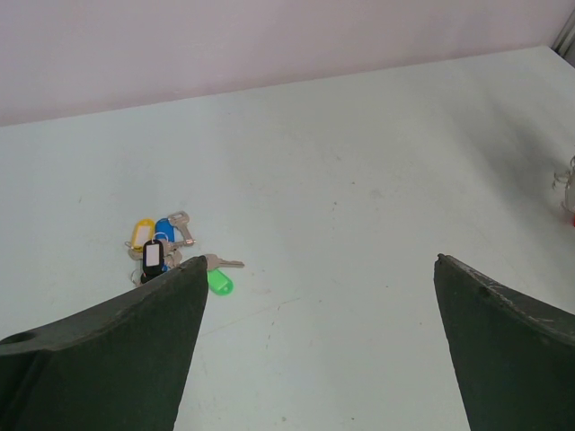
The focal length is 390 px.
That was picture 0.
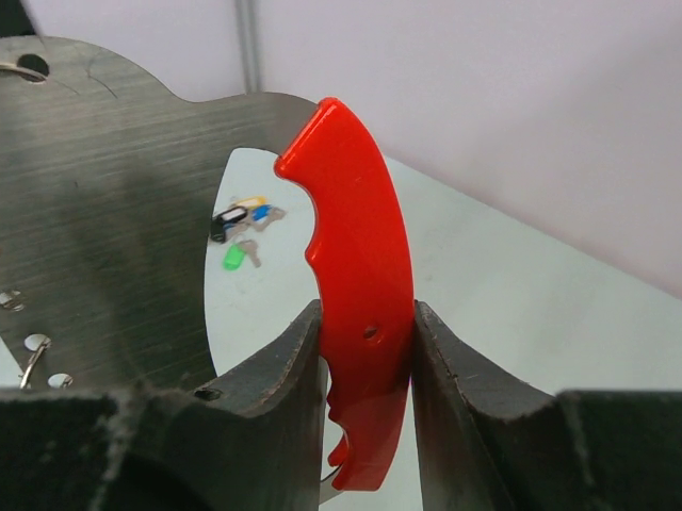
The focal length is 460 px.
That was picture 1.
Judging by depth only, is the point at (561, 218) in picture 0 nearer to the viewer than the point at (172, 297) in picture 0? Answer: no
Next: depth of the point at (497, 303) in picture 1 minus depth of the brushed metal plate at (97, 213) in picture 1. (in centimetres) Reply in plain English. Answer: Subtracting the depth of the brushed metal plate at (97, 213) in picture 1 from that of the point at (497, 303) in picture 1 gives 46.3 cm.
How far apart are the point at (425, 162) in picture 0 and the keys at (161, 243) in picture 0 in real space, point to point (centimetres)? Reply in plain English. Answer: Taking depth into account, the point at (425, 162) in picture 0 and the keys at (161, 243) in picture 0 are 39.3 cm apart.
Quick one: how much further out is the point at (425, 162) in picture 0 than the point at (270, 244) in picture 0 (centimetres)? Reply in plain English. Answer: The depth gap between the point at (270, 244) in picture 0 and the farther point at (425, 162) in picture 0 is 8.9 cm.
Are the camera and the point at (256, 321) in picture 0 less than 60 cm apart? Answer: yes
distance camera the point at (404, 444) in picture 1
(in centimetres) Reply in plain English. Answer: In camera coordinates, the point at (404, 444) in picture 1 has a depth of 43.5 cm.
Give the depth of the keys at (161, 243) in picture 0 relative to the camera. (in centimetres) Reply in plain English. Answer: The range from the camera to the keys at (161, 243) in picture 0 is 47.7 cm.
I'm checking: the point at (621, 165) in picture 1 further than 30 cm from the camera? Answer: yes
